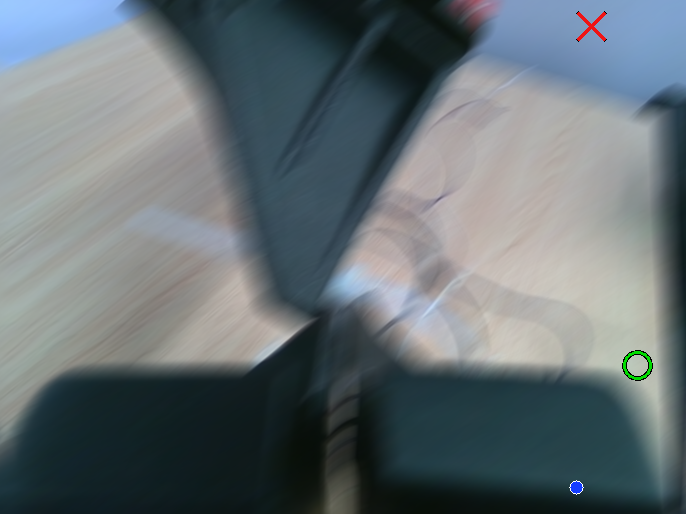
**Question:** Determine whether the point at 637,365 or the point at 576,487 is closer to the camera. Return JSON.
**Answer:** {"answer": "point at 576,487"}

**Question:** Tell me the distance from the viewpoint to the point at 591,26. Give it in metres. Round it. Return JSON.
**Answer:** {"answer_m": 0.56}

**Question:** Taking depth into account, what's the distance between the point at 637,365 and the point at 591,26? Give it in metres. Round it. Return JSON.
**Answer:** {"answer_m": 0.49}

